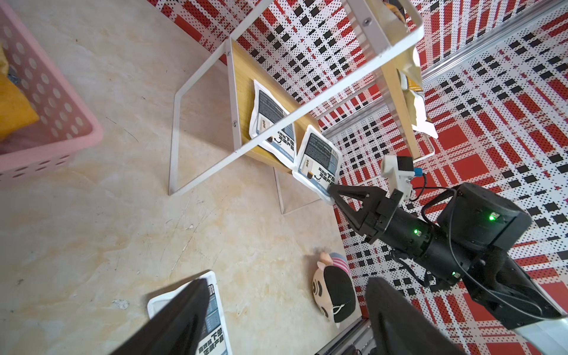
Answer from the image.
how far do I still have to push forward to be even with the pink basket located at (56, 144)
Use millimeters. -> 99 mm
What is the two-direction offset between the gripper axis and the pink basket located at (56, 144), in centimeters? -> left by 19.5 cm; up by 3.4 cm
